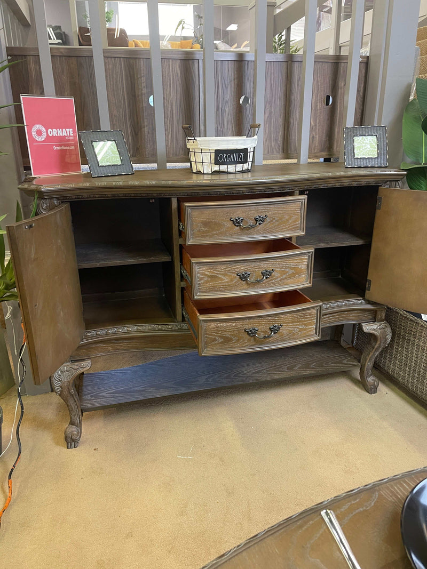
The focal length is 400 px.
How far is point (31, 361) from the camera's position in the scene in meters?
1.06

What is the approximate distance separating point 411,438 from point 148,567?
100 centimetres

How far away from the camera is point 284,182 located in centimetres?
134

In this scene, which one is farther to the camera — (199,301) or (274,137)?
(274,137)

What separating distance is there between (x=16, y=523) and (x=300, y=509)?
82 cm

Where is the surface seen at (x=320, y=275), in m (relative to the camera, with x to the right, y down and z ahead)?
(0.51, -0.04, 1.92)

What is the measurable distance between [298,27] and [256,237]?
6.32 meters

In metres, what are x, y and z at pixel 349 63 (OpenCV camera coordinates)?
(0.57, -0.93, 1.69)

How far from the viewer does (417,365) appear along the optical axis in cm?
165

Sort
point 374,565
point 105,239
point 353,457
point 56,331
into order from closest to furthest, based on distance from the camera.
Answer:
point 374,565, point 56,331, point 353,457, point 105,239

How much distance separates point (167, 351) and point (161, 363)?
9.1 inches

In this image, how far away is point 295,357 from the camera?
1.79 metres

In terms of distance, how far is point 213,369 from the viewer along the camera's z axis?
1.70 meters

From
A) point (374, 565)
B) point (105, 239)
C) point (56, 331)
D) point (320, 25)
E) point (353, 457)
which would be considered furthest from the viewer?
point (320, 25)

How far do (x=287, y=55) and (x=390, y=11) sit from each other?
44 centimetres

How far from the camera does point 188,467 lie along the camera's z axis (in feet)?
4.43

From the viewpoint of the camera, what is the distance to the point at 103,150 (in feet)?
4.46

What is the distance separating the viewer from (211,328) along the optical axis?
1.29m

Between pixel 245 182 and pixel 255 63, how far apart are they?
0.64m

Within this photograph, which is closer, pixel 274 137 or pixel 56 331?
pixel 56 331

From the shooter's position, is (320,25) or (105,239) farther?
(320,25)

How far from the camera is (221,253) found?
155 cm

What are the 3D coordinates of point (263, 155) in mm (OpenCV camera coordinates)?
(225, -580, 1815)
